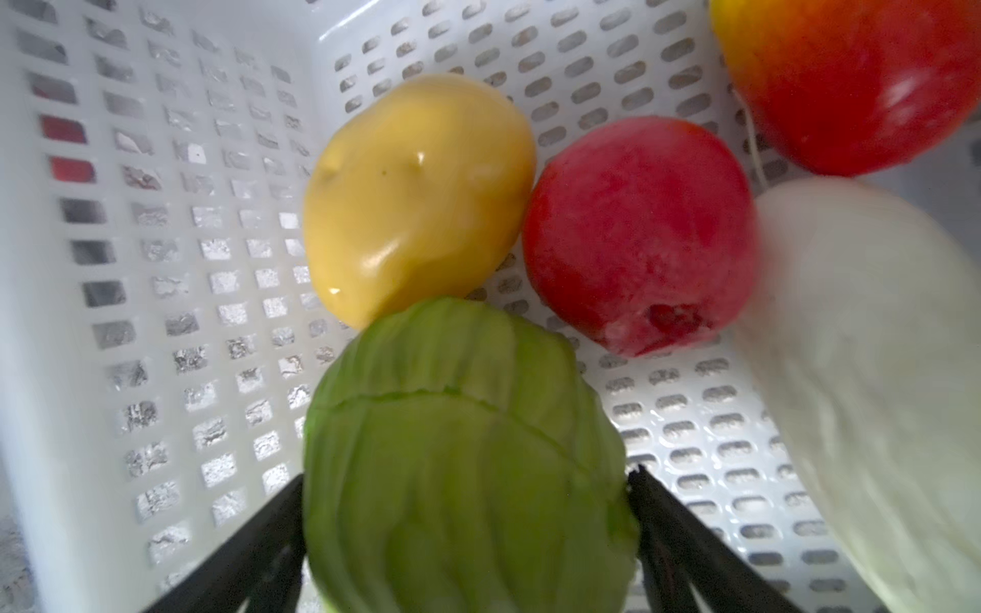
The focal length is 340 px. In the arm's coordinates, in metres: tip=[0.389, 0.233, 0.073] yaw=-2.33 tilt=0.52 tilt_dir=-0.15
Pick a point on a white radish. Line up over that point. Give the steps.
White radish: at (860, 322)
Going straight down, the gripper lands at: (469, 492)
Offset right in the picture ≈ 0.088 m
Offset up in the picture ≈ 0.046 m
Picture right, in the arm's axes = (cos(yaw), sin(yaw)) = (cos(-2.33), sin(-2.33)) = (-0.688, -0.725)
Picture up, in the arm's axes = (-sin(yaw), cos(yaw)) = (0.725, -0.688)
Move = offset right * picture right + offset up * picture up = 0.088 * (-0.688, -0.725) + 0.046 * (0.725, -0.688) = (-0.027, -0.095) m
New position = tip + move = (0.389, 0.233) + (-0.027, -0.095) = (0.362, 0.138) m
Distance to move = sqrt((-0.027)^2 + (-0.095)^2) = 0.099 m
Lined up before moving (within 0.02 m)? 0.099 >= 0.02, so no
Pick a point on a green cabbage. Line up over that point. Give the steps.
Green cabbage: at (465, 496)
Going straight down, the gripper lands at: (469, 492)
Offset right in the picture ≈ 0.008 m
Offset up in the picture ≈ 0.017 m
Picture right, in the arm's axes = (cos(yaw), sin(yaw)) = (cos(-2.33), sin(-2.33)) = (-0.688, -0.725)
Picture up, in the arm's axes = (-sin(yaw), cos(yaw)) = (0.725, -0.688)
Move = offset right * picture right + offset up * picture up = 0.008 * (-0.688, -0.725) + 0.017 * (0.725, -0.688) = (0.007, -0.017) m
New position = tip + move = (0.389, 0.233) + (0.007, -0.017) = (0.396, 0.216) m
Distance to move = sqrt(0.007^2 + (-0.017)^2) = 0.018 m
Lined up before moving (within 0.02 m)? 0.018 < 0.02, so yes
